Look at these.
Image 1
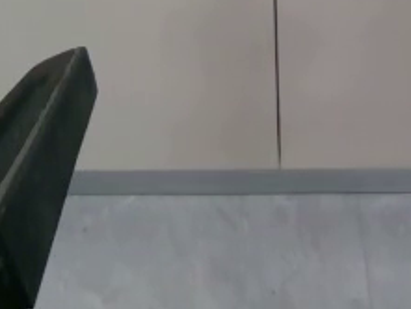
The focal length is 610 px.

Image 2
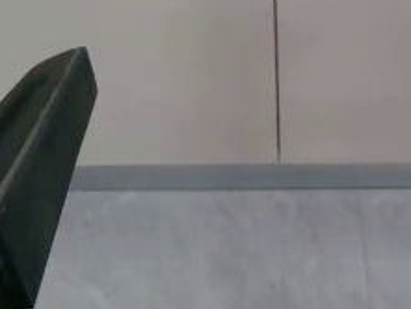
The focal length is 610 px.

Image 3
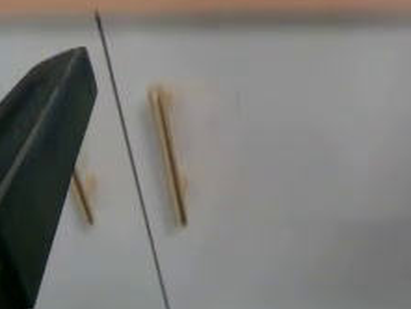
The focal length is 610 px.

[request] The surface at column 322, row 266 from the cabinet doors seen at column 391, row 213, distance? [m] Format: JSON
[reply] {"estimate_m": 0.107}
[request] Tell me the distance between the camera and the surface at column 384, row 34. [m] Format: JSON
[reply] {"estimate_m": 0.403}
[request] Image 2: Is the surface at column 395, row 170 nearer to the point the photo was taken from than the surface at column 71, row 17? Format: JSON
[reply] {"estimate": false}
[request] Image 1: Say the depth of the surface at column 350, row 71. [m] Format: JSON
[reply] {"estimate_m": 0.761}
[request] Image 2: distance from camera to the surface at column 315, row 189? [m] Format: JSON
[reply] {"estimate_m": 1.011}
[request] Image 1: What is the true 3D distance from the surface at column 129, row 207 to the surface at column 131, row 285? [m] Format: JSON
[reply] {"estimate_m": 0.150}
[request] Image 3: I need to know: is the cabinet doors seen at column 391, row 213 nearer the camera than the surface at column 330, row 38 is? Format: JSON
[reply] {"estimate": false}
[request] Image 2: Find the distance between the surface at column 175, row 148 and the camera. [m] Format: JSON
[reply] {"estimate_m": 0.905}
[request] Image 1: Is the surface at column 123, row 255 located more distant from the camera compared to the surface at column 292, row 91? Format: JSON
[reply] {"estimate": true}
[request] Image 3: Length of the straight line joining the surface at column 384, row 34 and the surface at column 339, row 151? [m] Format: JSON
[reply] {"estimate_m": 0.121}
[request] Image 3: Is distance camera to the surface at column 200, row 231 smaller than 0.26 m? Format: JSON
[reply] {"estimate": false}
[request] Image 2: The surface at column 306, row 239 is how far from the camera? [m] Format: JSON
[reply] {"estimate_m": 0.948}
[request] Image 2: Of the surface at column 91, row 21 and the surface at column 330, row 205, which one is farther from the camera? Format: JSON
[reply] {"estimate": "surface at column 330, row 205"}
